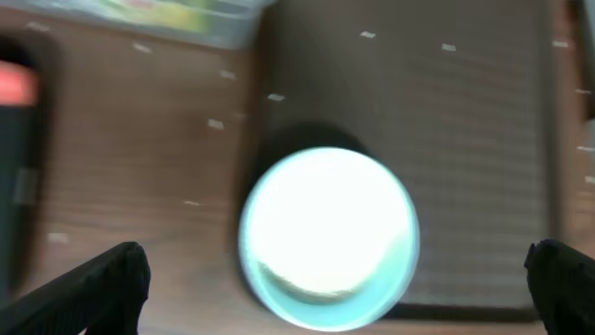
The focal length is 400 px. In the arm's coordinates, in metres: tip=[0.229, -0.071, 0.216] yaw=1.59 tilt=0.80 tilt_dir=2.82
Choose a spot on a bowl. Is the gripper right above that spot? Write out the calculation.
Bowl: at (327, 230)
Where the gripper would land: (246, 245)
Gap right in the picture ~ 0.062 m
Gap up in the picture ~ 0.012 m
Picture right, in the arm's axes = (cos(yaw), sin(yaw)) = (cos(1.59), sin(1.59)) = (-0.019, 1.000)
Picture up, in the arm's axes = (-sin(yaw), cos(yaw)) = (-1.000, -0.019)
Move = gap right * picture right + gap up * picture up = 0.062 * (-0.019, 1.000) + 0.012 * (-1.000, -0.019) = (-0.013, 0.062) m
New position = tip + move = (0.229, -0.071) + (-0.013, 0.062) = (0.216, -0.009) m
Distance to move = sqrt((-0.013)**2 + 0.062**2) = 0.063 m
Lined up (within 0.02 m)? 0.063 >= 0.02, so no
